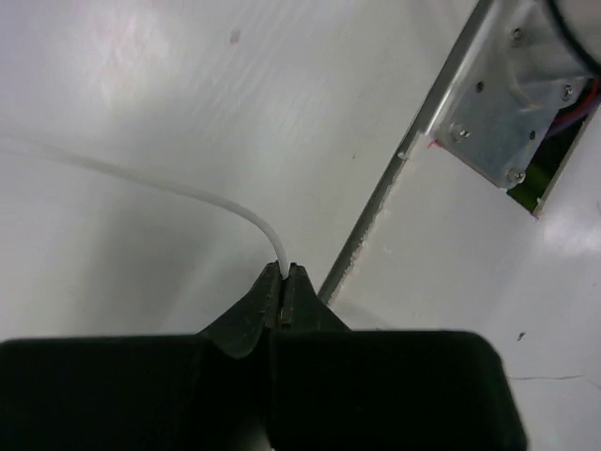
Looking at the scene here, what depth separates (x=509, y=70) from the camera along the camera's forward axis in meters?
0.220

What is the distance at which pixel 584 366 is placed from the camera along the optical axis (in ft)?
1.194

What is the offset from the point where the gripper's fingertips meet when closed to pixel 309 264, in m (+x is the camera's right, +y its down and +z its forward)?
(0.010, 0.004, 0.070)

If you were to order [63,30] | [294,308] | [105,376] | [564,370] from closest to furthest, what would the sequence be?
1. [105,376]
2. [294,308]
3. [63,30]
4. [564,370]

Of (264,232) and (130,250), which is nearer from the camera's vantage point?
(130,250)

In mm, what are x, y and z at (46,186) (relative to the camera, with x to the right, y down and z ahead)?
(-112, -17, 159)

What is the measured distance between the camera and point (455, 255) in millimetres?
256

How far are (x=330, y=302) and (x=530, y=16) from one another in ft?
0.668

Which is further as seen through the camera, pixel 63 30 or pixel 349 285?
pixel 349 285

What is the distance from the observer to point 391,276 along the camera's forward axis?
23.9 centimetres

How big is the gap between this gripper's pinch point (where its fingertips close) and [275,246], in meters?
0.058

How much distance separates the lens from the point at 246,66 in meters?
0.176

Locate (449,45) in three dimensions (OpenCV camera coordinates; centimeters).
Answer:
(8.5, -10.6, 21.4)

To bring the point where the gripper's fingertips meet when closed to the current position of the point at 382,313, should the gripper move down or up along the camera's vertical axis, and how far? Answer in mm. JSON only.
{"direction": "down", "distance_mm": 40}

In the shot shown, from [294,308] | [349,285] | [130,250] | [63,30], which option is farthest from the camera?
[349,285]

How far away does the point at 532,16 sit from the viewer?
0.683ft

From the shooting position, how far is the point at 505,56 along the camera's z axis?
218mm

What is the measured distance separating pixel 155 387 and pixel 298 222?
179 millimetres

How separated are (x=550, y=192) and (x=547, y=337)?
139 millimetres

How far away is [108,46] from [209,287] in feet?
0.401

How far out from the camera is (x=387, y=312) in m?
0.246

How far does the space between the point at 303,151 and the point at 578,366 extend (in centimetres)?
36.3

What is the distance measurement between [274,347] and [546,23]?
0.247 metres

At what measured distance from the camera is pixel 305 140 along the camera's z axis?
198mm

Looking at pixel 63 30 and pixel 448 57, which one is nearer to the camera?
pixel 63 30

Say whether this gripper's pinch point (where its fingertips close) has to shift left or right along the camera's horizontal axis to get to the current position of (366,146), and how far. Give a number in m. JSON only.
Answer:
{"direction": "right", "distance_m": 0.043}

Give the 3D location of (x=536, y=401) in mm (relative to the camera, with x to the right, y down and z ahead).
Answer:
(223, 168, 349)
